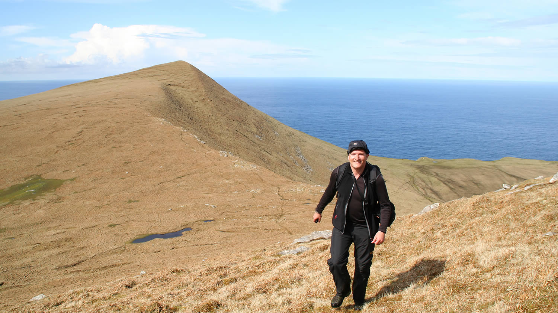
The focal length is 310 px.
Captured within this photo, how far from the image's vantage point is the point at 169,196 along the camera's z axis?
72.7 feet

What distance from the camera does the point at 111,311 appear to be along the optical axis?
785 cm

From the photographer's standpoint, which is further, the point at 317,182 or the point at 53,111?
the point at 317,182

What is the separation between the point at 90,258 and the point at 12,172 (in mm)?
14815

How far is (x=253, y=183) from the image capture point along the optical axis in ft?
84.9

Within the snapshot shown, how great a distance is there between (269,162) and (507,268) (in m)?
36.6

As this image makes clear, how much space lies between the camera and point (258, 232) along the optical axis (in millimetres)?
17922

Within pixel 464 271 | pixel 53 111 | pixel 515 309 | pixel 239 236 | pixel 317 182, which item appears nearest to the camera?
pixel 515 309

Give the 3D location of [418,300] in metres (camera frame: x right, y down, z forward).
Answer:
(2.69, 2.78, 6.04)

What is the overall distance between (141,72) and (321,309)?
70599 mm

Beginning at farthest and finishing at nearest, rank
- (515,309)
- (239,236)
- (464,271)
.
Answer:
(239,236), (464,271), (515,309)

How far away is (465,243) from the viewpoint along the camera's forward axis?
30.8 feet

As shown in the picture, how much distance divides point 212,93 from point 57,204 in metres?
42.7

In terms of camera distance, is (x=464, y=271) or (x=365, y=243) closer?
(x=365, y=243)

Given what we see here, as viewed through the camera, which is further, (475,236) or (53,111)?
(53,111)

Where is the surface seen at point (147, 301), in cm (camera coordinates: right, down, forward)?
(-346, 381, 821)

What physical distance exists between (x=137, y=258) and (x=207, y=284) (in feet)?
22.5

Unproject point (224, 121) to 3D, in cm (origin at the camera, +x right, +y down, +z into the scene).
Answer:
(-889, -574, 5131)

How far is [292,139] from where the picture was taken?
2334 inches

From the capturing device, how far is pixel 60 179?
23.0 metres

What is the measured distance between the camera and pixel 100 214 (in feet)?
62.2

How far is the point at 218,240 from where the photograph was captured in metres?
16.7

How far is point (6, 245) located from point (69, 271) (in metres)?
4.70
